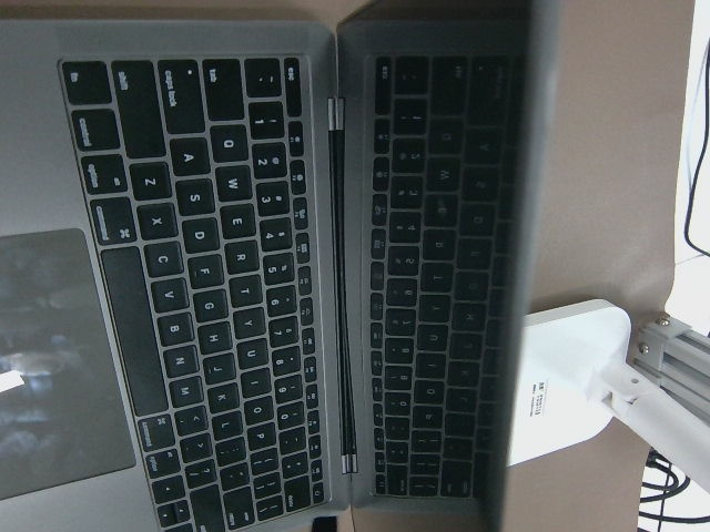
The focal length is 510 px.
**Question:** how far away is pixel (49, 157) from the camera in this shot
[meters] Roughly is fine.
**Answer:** roughly 0.23 meters

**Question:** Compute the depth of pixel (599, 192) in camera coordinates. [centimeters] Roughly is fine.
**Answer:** roughly 37 centimeters

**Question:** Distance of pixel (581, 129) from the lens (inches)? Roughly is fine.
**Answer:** roughly 14 inches

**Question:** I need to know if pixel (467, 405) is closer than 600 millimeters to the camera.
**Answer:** yes

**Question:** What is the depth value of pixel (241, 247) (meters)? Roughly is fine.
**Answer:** roughly 0.28 meters

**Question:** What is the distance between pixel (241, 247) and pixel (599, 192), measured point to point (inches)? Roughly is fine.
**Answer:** roughly 10 inches

